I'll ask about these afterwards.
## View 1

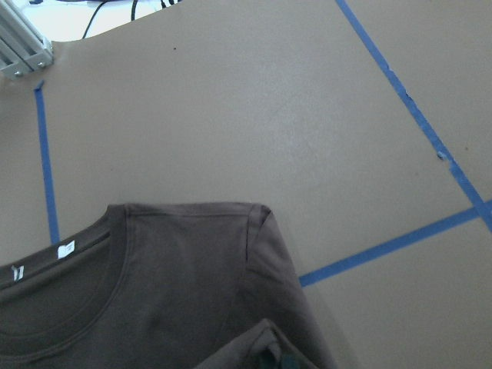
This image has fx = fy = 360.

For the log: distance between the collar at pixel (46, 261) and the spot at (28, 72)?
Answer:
26.2 centimetres
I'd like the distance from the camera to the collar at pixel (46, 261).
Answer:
36.2 centimetres
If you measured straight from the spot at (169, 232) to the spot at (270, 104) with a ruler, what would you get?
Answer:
17.9 centimetres
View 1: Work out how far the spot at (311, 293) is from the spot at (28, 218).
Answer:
31.2 centimetres
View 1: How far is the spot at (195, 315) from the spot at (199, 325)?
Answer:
1.0 centimetres
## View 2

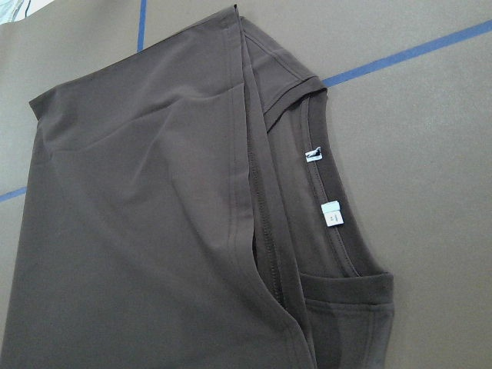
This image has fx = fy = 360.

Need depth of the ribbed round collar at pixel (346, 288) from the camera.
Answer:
24.5 centimetres
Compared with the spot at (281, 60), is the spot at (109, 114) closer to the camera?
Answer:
Nope
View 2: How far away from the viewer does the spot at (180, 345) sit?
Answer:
28.1 centimetres
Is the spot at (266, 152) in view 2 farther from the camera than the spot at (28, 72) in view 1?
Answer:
Nope
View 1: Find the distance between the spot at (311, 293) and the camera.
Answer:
31.3 centimetres
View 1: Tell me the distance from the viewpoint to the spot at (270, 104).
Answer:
40.1 centimetres
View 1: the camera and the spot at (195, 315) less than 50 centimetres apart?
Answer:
Yep
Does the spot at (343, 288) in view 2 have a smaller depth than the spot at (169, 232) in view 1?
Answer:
Yep
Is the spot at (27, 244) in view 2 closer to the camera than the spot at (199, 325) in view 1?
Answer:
Nope
